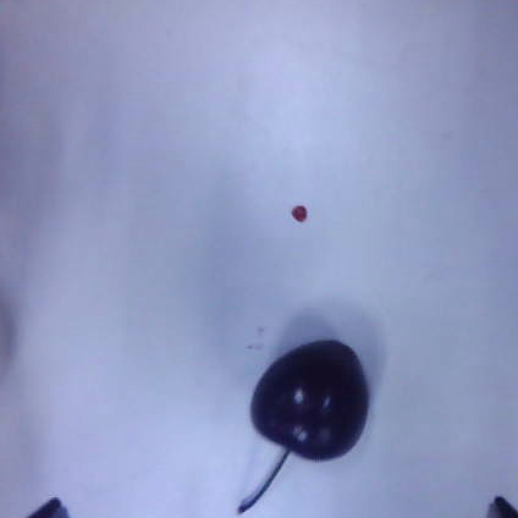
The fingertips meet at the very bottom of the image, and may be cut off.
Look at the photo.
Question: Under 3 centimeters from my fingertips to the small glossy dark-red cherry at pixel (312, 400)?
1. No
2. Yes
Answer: 1.

